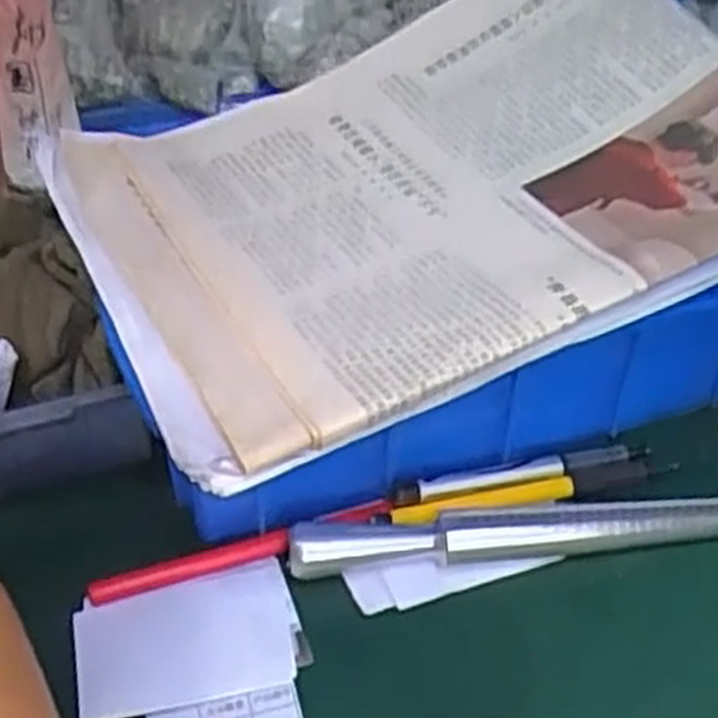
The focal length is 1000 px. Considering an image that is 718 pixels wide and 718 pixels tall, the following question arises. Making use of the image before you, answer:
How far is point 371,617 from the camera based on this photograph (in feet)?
1.295

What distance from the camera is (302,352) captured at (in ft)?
1.159

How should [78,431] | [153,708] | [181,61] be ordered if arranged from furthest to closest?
[181,61] > [78,431] > [153,708]

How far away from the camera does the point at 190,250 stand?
0.404m

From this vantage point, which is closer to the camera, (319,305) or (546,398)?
(319,305)

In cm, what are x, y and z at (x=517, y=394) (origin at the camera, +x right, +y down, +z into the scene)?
(6.5, 1.5, 41.3)

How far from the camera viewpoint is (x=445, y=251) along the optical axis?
0.397m

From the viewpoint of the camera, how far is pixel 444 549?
402 mm

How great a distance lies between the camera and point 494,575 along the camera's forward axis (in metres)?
0.408

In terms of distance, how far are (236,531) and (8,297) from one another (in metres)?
0.151

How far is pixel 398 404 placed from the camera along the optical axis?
1.100 ft

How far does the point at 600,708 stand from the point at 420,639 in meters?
0.071

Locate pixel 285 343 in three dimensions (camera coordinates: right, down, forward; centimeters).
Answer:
(-2.6, -0.5, 35.8)

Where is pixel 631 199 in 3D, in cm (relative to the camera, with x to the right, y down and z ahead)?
(11.1, -6.5, 40.2)

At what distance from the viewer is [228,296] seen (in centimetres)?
37.8

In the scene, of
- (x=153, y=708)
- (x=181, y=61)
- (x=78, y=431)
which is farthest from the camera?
(x=181, y=61)

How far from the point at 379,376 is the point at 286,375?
0.032 metres

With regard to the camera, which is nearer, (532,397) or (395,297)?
(395,297)

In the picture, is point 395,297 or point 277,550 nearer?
point 395,297

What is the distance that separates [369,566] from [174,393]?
0.111 m

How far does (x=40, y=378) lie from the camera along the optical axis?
1.437ft

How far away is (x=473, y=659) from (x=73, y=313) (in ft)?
0.754

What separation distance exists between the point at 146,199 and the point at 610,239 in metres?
0.193
